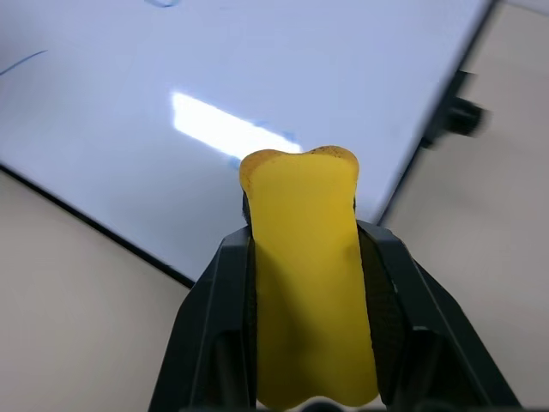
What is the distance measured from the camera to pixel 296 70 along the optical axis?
163 mm

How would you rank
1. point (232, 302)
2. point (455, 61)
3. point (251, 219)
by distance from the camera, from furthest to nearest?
point (455, 61)
point (251, 219)
point (232, 302)

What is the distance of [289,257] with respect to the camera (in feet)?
0.283

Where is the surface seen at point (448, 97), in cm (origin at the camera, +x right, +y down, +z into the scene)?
(8.0, -4.9, 15.1)

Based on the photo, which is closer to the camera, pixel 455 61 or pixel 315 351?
pixel 315 351

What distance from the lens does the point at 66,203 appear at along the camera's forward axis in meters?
0.181

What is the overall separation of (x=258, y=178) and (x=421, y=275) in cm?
4.8

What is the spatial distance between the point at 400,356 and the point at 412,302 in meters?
0.011

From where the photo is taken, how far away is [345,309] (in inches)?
3.29

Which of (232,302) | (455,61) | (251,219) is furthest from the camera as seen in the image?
(455,61)

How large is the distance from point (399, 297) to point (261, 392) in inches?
1.55

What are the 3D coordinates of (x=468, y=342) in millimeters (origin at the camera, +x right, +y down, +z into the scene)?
(36, 25, 61)

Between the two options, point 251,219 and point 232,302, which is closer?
point 232,302

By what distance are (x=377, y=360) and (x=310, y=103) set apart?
0.118 m

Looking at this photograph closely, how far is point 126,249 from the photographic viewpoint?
0.565 ft

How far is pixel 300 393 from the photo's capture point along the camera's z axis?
3.16 inches

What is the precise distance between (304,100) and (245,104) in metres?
0.029

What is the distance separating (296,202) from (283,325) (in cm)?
3.2

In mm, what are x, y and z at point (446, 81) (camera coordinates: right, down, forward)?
(79, -56, 151)

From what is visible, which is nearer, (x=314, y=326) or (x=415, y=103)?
(x=314, y=326)

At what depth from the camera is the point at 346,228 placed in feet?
0.298

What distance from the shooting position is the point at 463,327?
63mm

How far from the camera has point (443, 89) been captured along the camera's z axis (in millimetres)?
151
